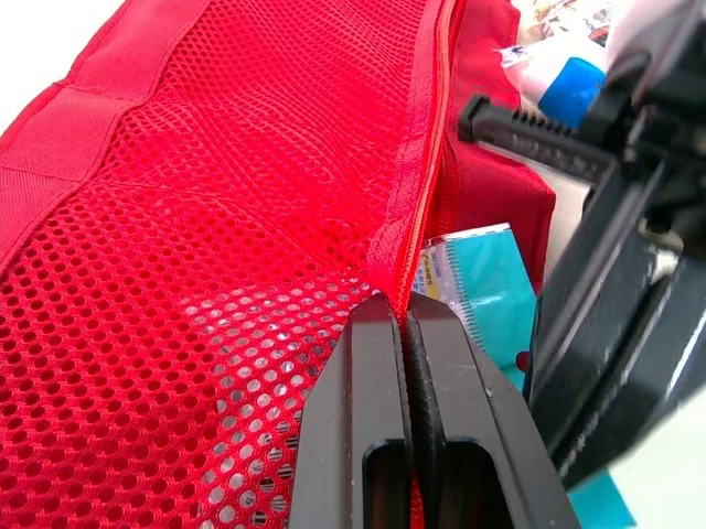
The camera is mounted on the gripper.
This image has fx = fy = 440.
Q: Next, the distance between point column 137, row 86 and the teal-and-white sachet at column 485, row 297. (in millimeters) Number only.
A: 151
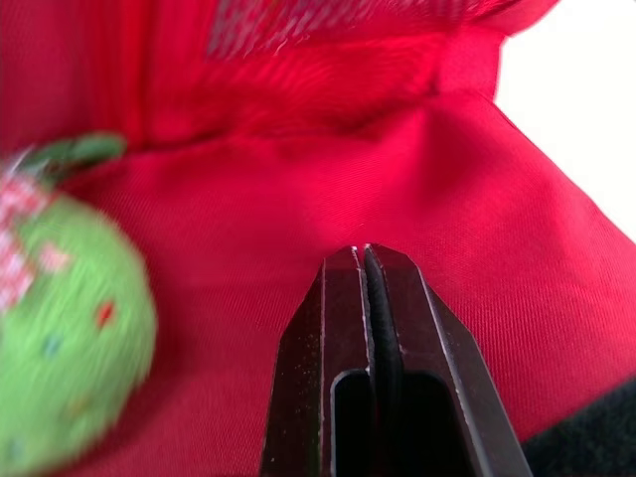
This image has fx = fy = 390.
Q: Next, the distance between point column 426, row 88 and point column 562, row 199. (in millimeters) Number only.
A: 63
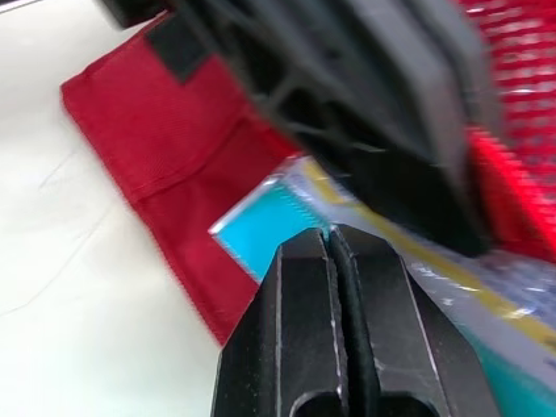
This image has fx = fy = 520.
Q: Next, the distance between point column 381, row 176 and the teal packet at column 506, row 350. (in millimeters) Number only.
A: 35
